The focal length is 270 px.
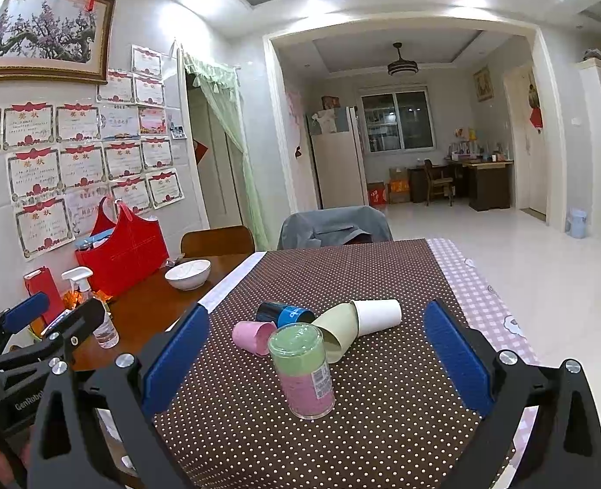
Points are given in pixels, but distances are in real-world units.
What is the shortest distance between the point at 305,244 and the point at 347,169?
121.93 inches

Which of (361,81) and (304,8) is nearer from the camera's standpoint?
(304,8)

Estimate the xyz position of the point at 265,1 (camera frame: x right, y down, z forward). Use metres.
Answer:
(-0.366, -2.203, 1.695)

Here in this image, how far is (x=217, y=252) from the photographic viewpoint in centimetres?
129.8

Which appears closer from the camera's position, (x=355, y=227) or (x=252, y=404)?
(x=252, y=404)

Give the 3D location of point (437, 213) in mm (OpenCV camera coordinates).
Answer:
(2052, -450, 3643)

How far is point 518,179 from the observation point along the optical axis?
2.917m

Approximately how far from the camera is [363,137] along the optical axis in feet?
16.004

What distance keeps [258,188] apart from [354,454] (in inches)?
104.63

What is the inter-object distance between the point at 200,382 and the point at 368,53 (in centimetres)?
464.1

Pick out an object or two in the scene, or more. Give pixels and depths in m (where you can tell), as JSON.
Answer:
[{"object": "glass cup", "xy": [305, 375]}, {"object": "dotted brown tablecloth", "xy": [359, 438], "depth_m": 0.273}, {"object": "pink cup", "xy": [252, 337], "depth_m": 0.461}, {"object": "pale green cup", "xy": [337, 329], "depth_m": 0.417}, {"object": "white cup", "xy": [379, 316], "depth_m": 0.459}, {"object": "white bowl", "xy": [188, 274]}]

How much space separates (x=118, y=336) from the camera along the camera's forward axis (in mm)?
575

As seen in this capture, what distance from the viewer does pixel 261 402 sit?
0.363 m

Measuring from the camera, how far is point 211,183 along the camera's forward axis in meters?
2.631

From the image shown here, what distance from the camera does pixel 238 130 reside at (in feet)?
7.987

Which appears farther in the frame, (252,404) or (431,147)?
(431,147)

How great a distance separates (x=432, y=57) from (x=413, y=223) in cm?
304.0

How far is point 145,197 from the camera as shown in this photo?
51.47 inches
